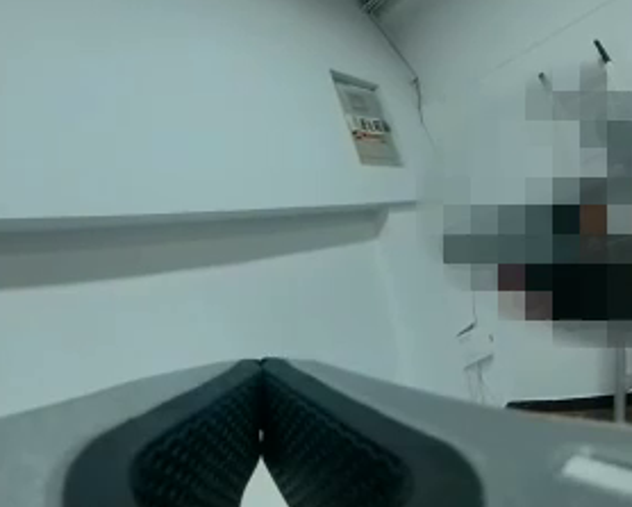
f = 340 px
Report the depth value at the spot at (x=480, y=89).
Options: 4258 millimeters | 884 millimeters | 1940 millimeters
1940 millimeters
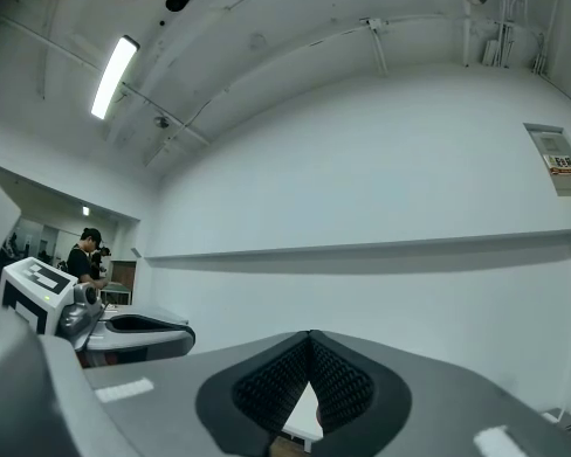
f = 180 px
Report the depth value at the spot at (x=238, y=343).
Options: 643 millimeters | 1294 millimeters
1294 millimeters
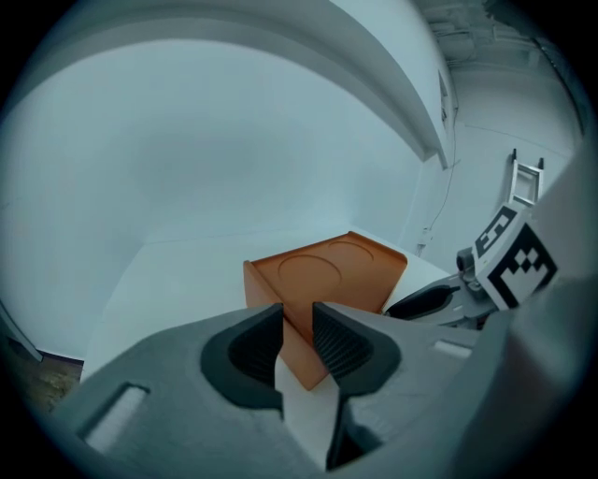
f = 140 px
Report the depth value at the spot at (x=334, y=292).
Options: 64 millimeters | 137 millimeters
137 millimeters
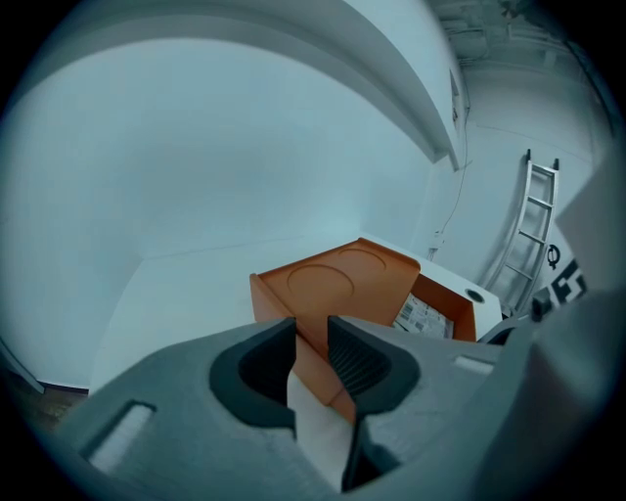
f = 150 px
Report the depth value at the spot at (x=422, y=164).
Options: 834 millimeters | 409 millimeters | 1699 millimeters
834 millimeters
